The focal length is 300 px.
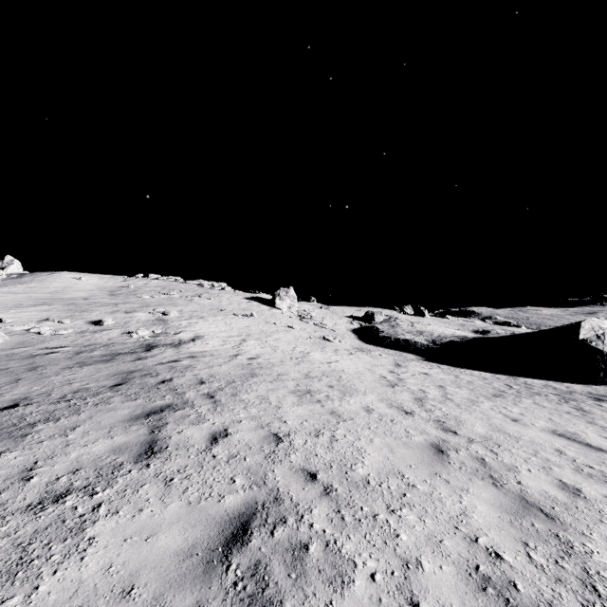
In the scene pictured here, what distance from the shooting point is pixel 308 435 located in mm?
5945

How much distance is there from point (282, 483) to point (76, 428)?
416cm

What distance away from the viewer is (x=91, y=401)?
23.2 ft

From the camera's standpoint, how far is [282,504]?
12.6 feet

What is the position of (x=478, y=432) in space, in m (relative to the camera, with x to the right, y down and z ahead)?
(4.10, 3.01, 7.11)

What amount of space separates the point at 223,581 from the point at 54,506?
7.80 feet

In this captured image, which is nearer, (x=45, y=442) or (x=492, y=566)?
(x=492, y=566)

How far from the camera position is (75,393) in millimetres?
7613

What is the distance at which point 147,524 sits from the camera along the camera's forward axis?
134 inches

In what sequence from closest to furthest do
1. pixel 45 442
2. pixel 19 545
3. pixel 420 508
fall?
pixel 19 545 < pixel 420 508 < pixel 45 442

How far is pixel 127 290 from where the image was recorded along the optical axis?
35875 mm

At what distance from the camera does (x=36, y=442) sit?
199 inches

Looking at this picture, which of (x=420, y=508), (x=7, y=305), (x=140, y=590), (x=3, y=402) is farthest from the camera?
(x=7, y=305)

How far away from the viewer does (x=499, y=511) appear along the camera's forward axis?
405 centimetres

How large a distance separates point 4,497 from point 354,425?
570cm

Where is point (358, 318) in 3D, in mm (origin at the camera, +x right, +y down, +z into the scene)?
(8381, 2221, 45844)

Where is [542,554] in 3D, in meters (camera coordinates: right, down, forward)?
(2.62, 2.76, 3.33)

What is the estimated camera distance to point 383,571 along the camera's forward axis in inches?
116

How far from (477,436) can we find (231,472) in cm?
548

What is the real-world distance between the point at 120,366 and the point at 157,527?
350 inches

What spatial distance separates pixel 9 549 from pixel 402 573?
3852 mm

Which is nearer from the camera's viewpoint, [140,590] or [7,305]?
[140,590]

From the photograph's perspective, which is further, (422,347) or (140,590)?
(422,347)
